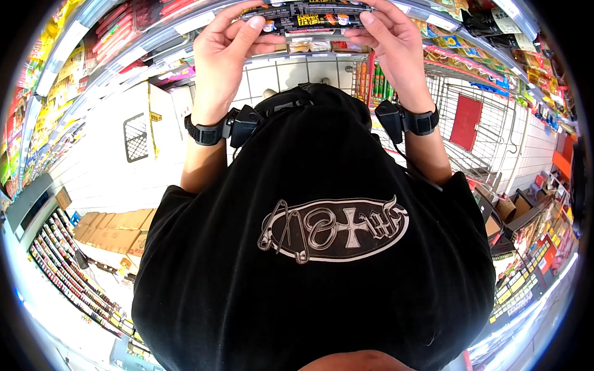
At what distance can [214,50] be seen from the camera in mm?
154

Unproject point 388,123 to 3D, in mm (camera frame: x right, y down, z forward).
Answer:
(131, -88, 242)

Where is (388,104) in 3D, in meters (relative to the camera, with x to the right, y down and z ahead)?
(0.130, -0.115, 0.235)

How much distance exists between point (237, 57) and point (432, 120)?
0.841 feet

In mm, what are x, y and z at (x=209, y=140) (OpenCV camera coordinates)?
(-114, -59, 230)

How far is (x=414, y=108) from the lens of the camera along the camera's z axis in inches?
8.33

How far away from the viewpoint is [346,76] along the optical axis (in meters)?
1.13

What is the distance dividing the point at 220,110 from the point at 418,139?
11.00 inches

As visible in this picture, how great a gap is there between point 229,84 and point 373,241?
0.21 m

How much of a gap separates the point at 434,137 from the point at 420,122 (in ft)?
0.13

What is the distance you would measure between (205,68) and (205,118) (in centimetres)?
6.3

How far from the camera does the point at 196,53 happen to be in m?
0.15

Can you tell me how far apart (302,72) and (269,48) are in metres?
1.14

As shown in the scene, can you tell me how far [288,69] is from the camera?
1.13 metres

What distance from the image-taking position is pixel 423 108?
203 millimetres

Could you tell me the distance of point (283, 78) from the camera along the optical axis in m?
1.16

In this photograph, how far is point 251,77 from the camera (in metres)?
1.16

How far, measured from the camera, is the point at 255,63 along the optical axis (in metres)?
1.04
